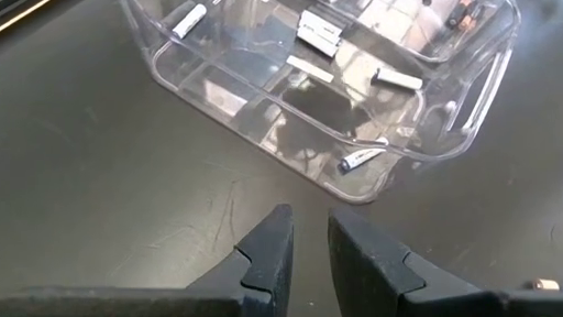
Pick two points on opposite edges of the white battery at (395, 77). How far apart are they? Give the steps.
Physical span ≈ 4.4 cm
Edge pixels: (375, 72), (421, 84)
Span in the image = √((421 − 375)² + (84 − 72)²) = 48 px
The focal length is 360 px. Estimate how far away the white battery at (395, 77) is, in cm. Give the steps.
Depth = focal length × physical span / span in the image = 360 × 4.4 / 48 = 33.0 cm
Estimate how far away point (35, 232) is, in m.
0.238
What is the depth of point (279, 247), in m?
0.076
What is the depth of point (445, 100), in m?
0.311
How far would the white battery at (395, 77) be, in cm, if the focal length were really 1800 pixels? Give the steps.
Depth = focal length × physical span / span in the image = 1800 × 4.4 / 48 = 165.0 cm
